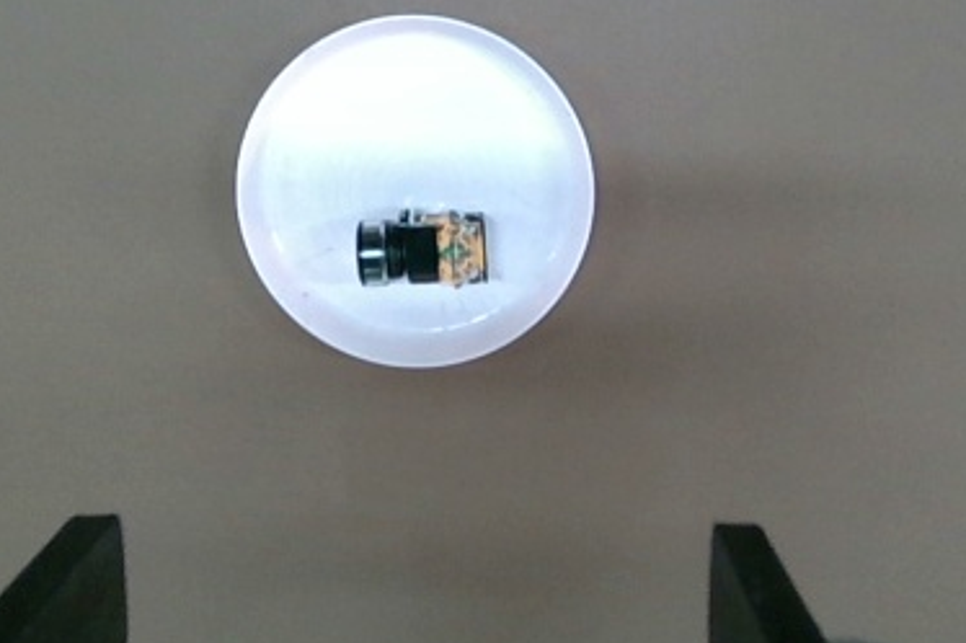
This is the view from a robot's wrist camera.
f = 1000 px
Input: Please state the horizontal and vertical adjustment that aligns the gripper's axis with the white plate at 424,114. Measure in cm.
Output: Move the gripper 2.1cm left and 5.4cm up.
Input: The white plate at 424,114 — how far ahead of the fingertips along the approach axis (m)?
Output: Close to 0.367m.
